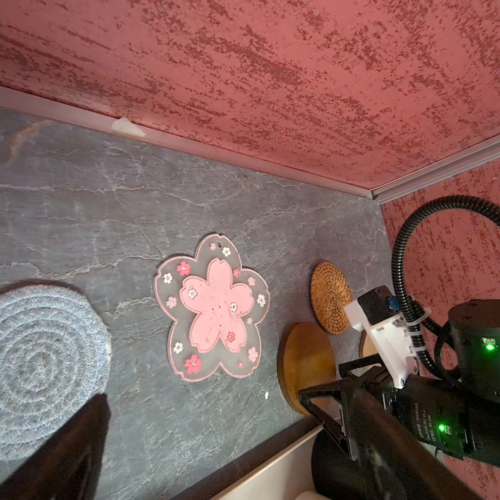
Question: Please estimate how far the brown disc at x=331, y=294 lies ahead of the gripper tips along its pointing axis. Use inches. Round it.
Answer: about 12 in

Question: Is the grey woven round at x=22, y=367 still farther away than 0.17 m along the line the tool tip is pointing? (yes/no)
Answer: no

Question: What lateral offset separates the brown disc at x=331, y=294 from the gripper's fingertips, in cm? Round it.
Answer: 16 cm right

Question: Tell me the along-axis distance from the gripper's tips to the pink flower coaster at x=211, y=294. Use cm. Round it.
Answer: about 20 cm

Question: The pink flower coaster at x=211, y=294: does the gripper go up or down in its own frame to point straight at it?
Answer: down

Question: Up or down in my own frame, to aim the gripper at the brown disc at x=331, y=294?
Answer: down

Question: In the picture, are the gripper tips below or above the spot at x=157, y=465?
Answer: above

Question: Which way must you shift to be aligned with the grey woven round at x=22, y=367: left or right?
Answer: left

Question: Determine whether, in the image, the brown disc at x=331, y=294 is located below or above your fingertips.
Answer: above

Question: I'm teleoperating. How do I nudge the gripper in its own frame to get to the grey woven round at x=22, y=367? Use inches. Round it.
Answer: 6 in left; 3 in down; 3 in forward

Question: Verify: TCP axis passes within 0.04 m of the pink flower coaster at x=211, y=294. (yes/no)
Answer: no

